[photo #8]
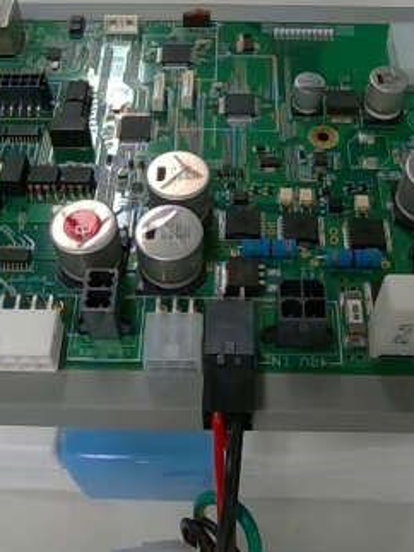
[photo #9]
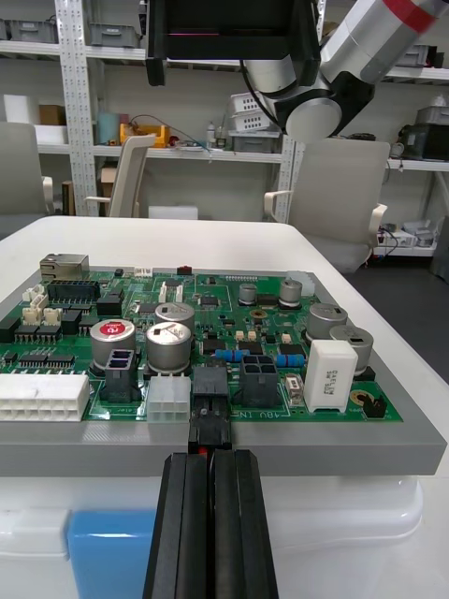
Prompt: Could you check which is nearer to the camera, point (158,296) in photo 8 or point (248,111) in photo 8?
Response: point (158,296) in photo 8

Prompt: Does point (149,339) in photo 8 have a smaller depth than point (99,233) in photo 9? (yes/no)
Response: yes

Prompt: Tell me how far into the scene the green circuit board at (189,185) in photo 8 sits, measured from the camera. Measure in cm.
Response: 18.1 centimeters

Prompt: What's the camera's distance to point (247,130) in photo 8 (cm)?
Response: 21.6 centimeters

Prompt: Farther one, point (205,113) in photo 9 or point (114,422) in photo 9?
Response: point (205,113) in photo 9

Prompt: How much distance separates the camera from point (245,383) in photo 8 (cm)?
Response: 15.5 centimeters

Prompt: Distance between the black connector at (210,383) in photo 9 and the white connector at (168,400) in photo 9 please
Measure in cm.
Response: 1.5 centimeters

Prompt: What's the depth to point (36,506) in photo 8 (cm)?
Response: 30.7 centimeters

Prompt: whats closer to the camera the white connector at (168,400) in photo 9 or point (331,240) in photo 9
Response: the white connector at (168,400) in photo 9

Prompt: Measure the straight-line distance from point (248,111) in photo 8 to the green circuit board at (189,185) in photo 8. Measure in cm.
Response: 5.1 centimeters

